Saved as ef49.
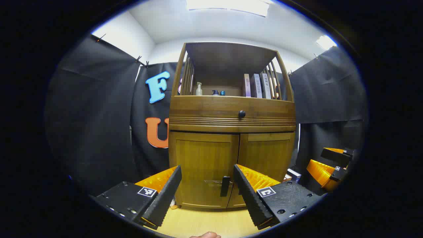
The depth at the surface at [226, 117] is 0.373 meters.
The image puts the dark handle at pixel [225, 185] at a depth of 0.355 meters.
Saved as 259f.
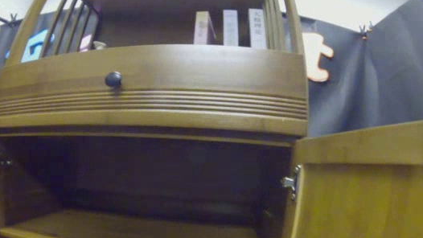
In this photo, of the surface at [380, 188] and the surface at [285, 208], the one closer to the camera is the surface at [380, 188].
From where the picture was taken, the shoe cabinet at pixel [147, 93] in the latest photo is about 0.380 meters away.
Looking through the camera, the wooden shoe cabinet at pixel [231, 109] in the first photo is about 0.376 meters away.
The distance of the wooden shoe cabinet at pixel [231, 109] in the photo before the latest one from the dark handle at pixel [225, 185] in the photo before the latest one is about 0.359 meters.
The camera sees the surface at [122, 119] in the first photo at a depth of 0.630 meters.
